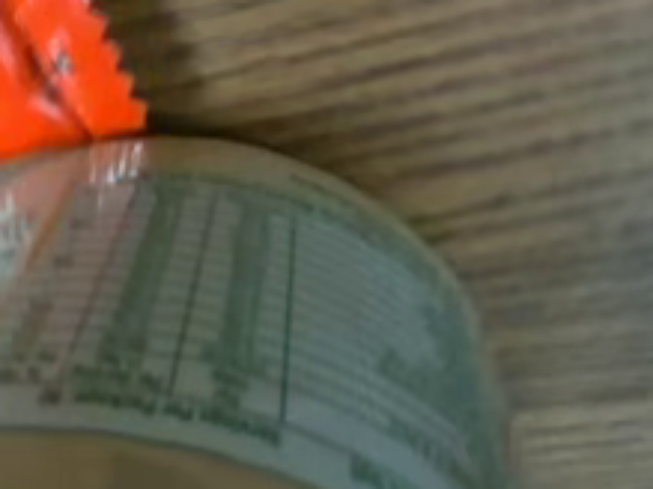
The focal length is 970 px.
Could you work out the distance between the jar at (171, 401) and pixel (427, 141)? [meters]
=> About 0.049 m.
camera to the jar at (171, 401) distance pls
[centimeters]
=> About 6.5 cm.
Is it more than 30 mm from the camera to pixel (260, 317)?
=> Yes.
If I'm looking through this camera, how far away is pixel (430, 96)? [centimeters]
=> About 10.2 cm.
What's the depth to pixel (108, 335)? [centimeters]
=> About 6.9 cm.
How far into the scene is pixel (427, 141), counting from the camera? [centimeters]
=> About 10.4 cm.
